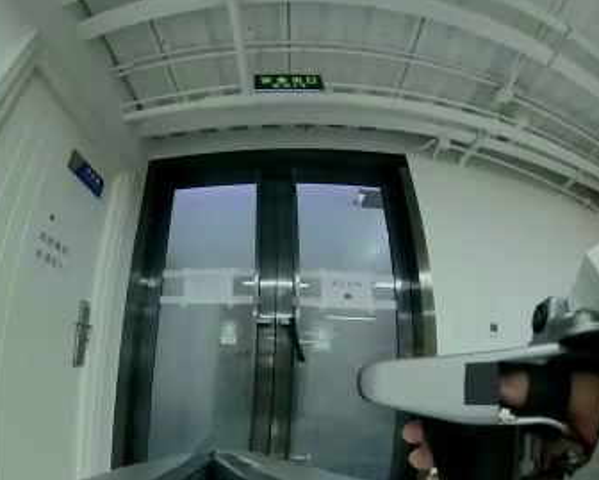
- lens-to-green exit sign at pixel (x=293, y=84) distance: 1.30 m.
- camera depth of the spot at pixel (x=330, y=148): 2.01 m.
- the spot at pixel (x=75, y=252) to the green exit sign at pixel (x=293, y=84) straight line: 1.29 m.
